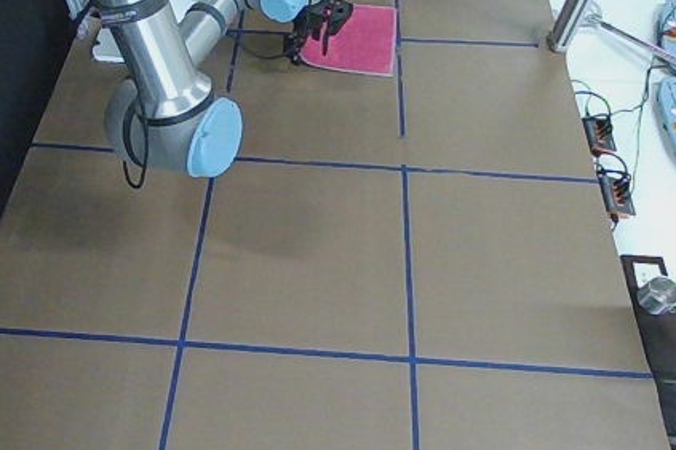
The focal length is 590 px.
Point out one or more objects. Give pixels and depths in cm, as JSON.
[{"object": "black metal plate", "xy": [665, 339], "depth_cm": 106.4}, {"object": "small metal cylinder weight", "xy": [662, 294], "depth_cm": 108.7}]
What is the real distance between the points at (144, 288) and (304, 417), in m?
0.369
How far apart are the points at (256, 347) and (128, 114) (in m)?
0.453
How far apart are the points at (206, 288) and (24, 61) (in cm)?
76.4
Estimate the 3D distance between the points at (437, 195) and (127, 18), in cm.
72.6
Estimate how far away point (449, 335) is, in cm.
103.1
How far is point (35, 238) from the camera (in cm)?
113.3
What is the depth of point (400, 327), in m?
1.036
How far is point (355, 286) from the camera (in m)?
1.081
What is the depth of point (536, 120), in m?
1.308
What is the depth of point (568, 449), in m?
0.924
